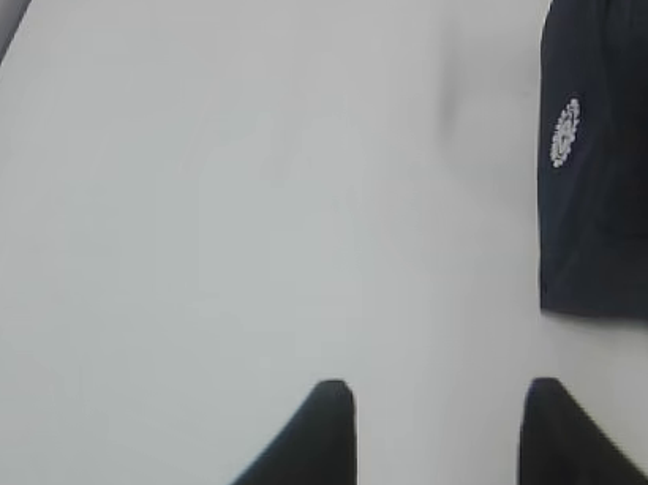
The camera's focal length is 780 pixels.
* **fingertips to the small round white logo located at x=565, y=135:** 30cm
